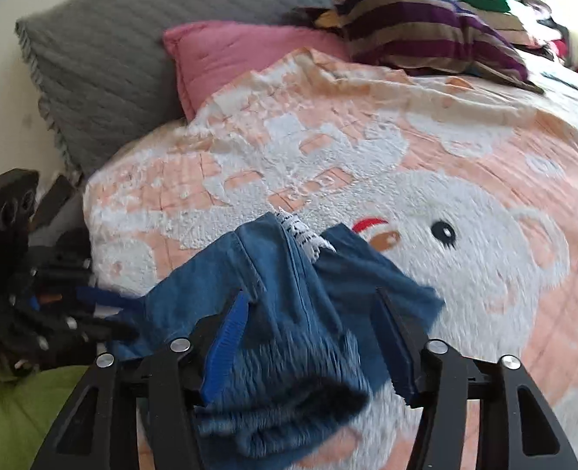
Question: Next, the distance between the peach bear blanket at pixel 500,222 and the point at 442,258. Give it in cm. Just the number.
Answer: 8.9

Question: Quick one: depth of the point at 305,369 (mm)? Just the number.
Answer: 117

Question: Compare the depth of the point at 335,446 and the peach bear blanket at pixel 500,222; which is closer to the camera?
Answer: point at 335,446

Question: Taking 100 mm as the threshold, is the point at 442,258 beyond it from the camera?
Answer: yes

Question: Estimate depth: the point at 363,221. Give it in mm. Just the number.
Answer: 264

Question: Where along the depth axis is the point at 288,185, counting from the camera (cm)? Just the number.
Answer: 33.6

